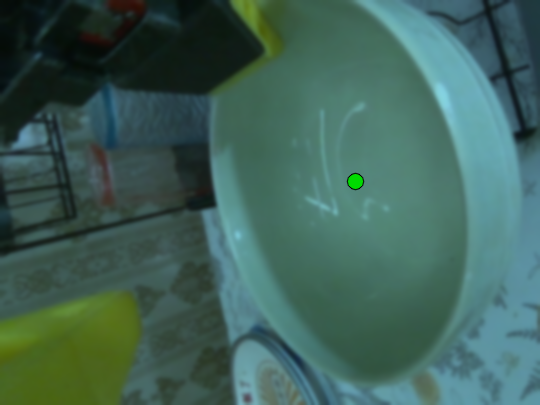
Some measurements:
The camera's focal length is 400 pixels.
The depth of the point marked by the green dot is 21 cm.
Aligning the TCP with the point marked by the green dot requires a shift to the right.
